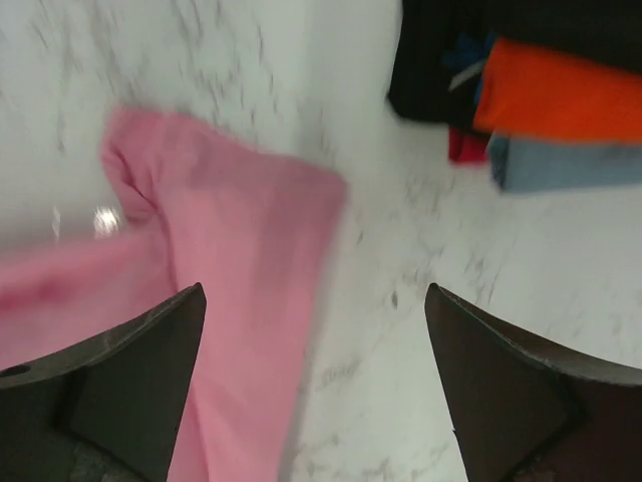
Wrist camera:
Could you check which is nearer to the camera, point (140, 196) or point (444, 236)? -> Point (140, 196)
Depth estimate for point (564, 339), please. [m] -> 0.334 meters
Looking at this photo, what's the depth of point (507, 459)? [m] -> 0.087 meters
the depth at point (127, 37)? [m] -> 0.246 meters
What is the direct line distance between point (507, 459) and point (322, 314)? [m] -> 0.209 meters
